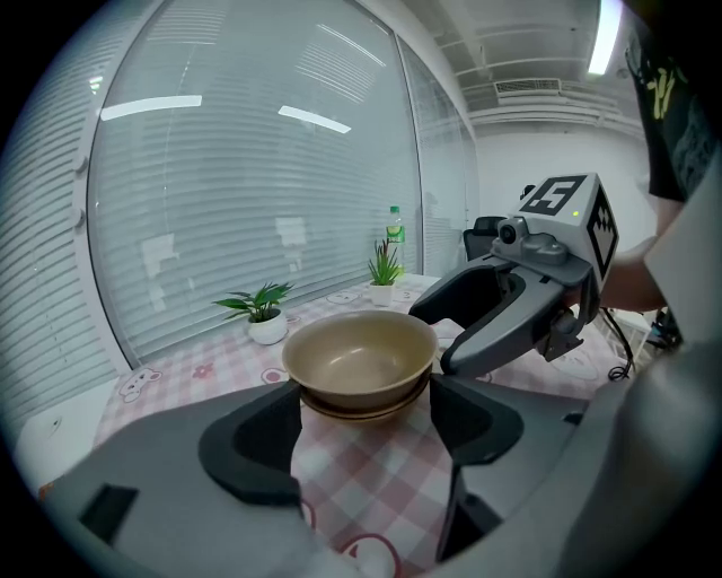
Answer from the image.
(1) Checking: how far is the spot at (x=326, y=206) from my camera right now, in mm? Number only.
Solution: 441
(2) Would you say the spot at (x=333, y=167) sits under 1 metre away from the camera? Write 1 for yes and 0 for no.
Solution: 1
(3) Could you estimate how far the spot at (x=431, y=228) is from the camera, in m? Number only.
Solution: 0.911
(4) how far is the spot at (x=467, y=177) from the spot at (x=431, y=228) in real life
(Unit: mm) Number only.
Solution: 1321
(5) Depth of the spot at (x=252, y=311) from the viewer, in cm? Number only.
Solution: 23.0
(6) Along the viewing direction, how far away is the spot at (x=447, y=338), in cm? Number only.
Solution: 23.3
